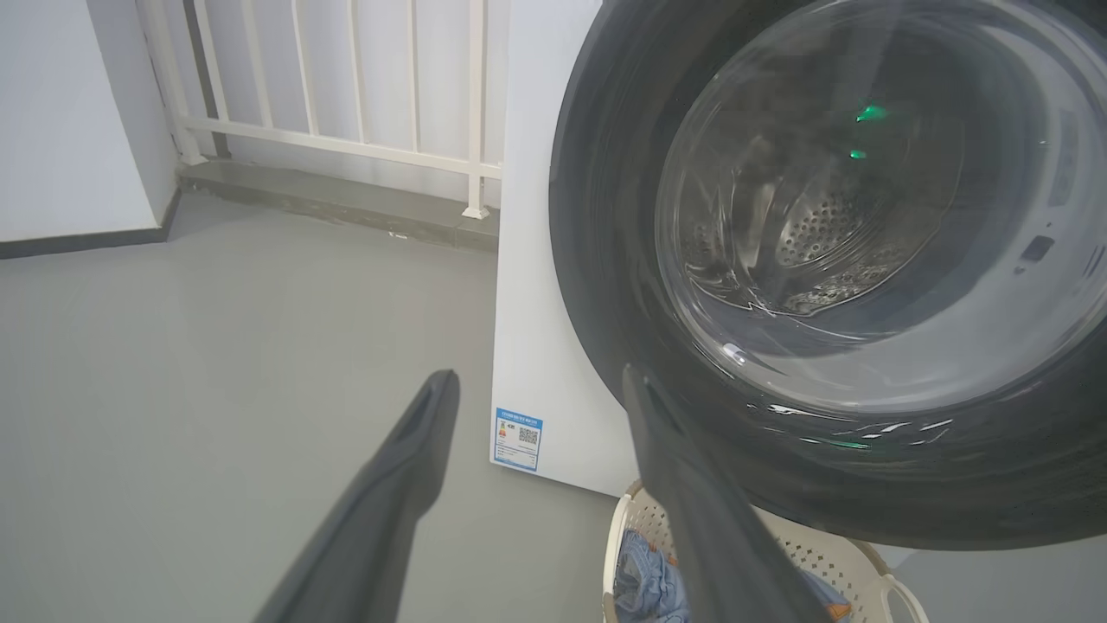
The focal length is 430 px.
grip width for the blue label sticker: 7.1 centimetres
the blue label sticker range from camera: 60.1 centimetres
